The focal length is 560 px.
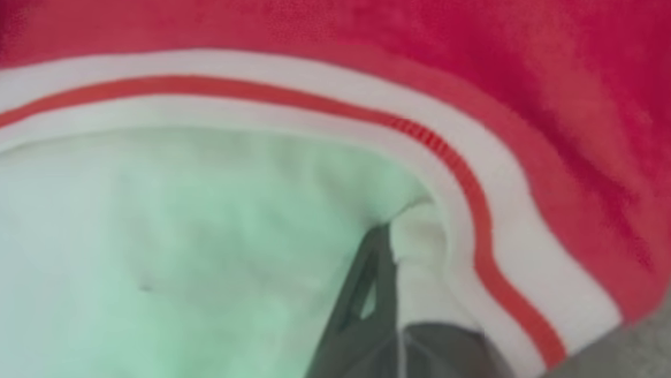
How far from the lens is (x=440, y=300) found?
8.1 centimetres

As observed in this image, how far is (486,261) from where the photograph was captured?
3.21 inches

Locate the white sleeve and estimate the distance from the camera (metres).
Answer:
[53, 304], 0.109 metres

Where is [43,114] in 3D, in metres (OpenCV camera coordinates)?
(-0.051, -0.013, 0.106)

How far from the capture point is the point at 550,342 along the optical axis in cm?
7.8

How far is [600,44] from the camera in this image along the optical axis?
80 millimetres

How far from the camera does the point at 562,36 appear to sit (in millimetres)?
82

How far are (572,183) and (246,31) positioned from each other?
5.8 cm

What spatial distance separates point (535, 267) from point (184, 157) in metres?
0.061

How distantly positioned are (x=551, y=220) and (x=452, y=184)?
0.016 metres

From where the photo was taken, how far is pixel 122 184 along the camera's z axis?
0.103m

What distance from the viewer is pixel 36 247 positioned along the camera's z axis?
110 millimetres

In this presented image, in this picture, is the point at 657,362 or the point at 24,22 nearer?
the point at 657,362

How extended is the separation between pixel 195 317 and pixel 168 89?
0.039 m

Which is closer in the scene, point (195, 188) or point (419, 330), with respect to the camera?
point (419, 330)

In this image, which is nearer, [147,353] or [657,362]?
[657,362]

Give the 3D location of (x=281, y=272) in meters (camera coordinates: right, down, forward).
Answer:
(-0.009, 0.014, 0.096)

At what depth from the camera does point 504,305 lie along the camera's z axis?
0.080 metres
